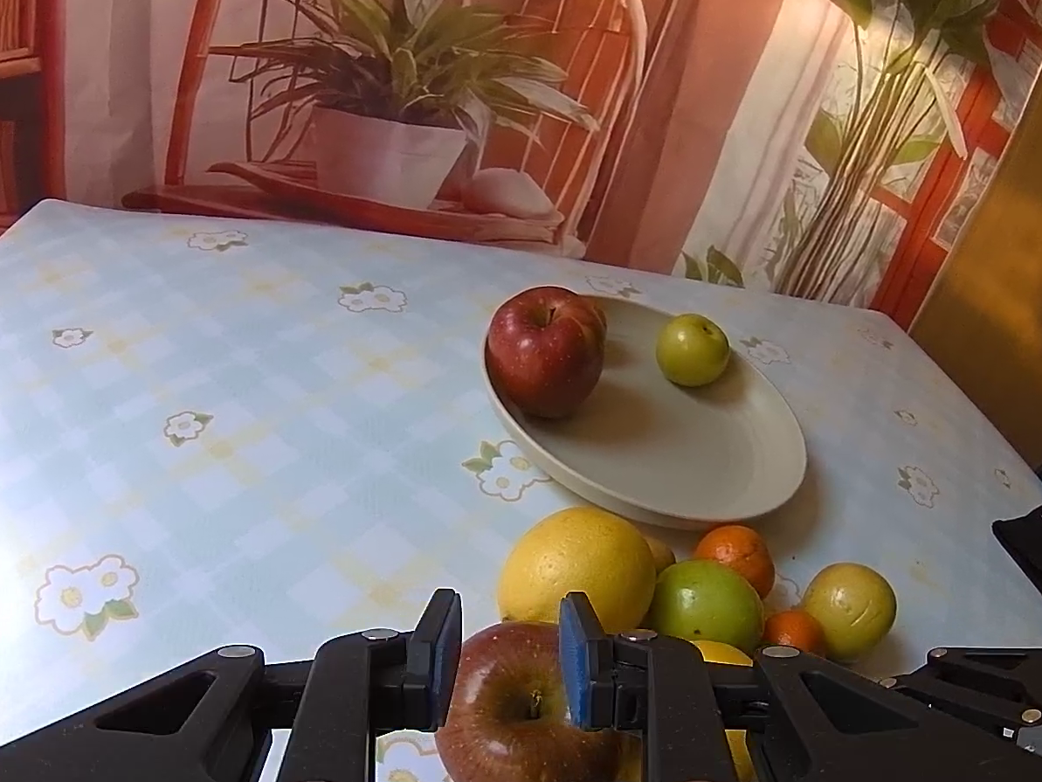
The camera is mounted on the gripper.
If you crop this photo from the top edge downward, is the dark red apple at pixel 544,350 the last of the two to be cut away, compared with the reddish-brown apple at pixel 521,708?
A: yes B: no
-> B
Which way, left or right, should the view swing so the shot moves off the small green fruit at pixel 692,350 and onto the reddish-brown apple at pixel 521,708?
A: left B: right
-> A
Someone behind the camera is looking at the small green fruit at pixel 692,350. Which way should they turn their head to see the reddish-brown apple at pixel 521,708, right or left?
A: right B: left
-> B
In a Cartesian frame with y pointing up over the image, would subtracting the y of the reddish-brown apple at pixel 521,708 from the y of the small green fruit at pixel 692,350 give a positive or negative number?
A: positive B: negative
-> A
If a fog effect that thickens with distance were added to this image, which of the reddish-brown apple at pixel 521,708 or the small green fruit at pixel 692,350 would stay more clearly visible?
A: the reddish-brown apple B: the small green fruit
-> A
